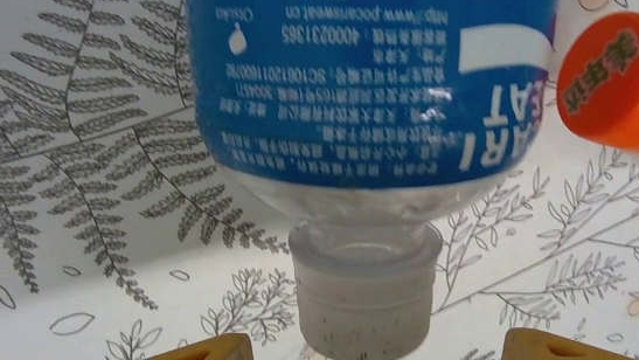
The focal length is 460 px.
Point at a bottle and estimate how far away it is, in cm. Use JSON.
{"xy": [372, 39], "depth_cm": 5.7}
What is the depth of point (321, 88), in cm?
5.9
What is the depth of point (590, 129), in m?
0.105
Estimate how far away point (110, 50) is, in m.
0.104
